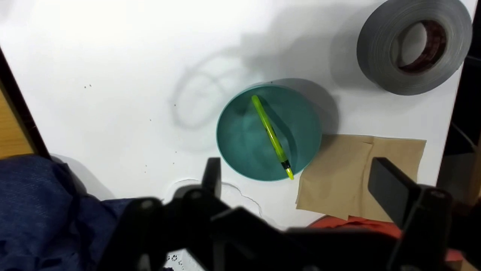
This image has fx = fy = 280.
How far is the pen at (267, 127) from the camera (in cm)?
47.9
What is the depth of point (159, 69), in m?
0.456
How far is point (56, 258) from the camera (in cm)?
48.3
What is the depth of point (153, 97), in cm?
47.8
